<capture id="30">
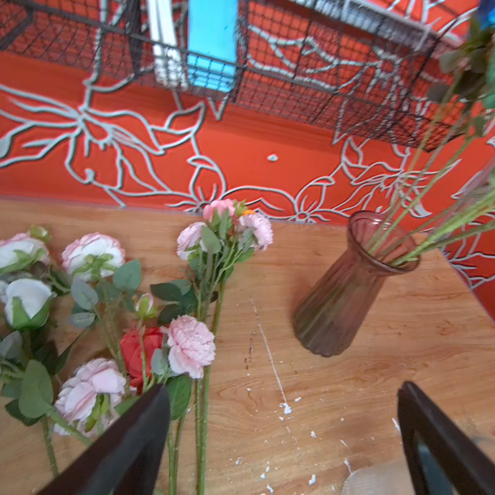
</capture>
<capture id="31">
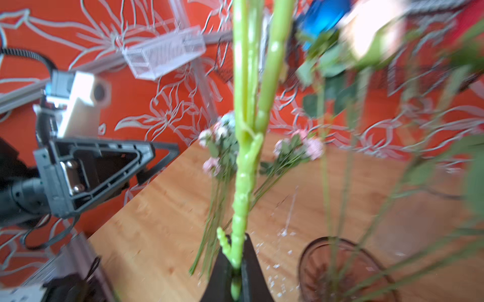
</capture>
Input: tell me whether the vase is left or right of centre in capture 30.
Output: Right
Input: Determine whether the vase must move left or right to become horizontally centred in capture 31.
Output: Left
